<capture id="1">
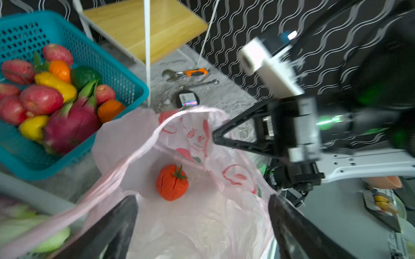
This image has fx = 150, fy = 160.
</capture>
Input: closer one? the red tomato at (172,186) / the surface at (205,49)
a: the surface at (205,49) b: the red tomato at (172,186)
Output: b
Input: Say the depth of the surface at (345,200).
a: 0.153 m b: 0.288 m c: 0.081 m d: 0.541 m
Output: d
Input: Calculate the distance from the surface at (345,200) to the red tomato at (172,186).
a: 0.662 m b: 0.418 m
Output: a
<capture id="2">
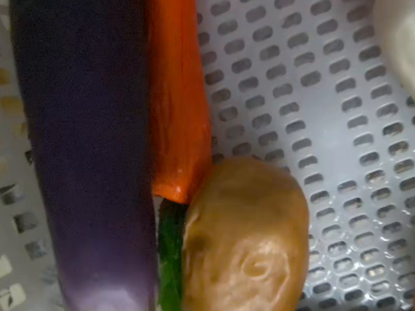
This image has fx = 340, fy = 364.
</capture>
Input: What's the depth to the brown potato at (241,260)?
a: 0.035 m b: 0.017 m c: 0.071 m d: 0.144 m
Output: d
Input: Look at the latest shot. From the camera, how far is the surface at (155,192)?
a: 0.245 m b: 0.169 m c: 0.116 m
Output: b
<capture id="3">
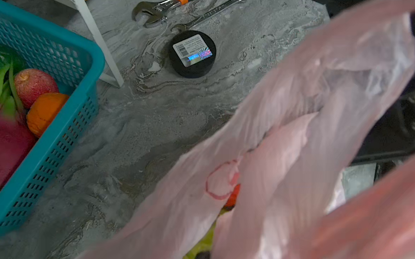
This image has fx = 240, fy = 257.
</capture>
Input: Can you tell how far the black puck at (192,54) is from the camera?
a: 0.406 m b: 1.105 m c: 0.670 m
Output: a
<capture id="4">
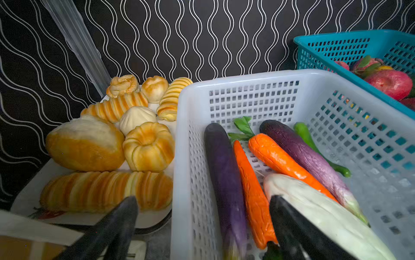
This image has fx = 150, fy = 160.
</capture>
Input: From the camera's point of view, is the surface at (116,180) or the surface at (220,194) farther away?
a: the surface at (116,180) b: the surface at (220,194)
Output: a
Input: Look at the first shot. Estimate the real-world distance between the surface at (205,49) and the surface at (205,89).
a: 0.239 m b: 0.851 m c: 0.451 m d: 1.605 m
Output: a
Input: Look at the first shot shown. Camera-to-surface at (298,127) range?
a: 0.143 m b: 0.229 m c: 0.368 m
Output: a
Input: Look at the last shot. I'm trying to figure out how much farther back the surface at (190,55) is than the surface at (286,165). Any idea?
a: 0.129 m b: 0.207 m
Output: b
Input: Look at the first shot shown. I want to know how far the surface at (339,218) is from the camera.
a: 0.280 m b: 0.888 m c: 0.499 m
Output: c
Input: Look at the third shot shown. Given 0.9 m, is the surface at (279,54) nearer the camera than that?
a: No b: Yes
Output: b
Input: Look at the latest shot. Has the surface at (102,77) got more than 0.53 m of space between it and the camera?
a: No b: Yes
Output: a
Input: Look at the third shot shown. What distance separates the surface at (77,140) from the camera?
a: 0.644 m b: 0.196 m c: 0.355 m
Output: c
